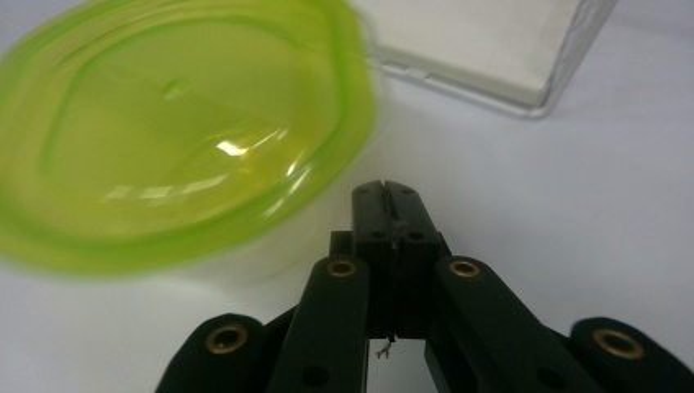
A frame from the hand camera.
What's the z-distance of the lime-green lid at pixel x=179, y=140 from the camera in centimetres? Round it. Answer in a sentence. Measured from the camera, the lime-green lid at pixel x=179, y=140 is 16 cm away.
What's the as-the-crow-flies distance from the lime-green lid at pixel x=179, y=140 to the surface at x=115, y=210 in centimetres? Round it. Answer in a sentence. The lime-green lid at pixel x=179, y=140 and the surface at x=115, y=210 are 4 cm apart.
What's the depth of the surface at x=190, y=154 in this frame in centimetres? Round it. Answer in a sentence. From where the picture was taken, the surface at x=190, y=154 is about 15 cm away.
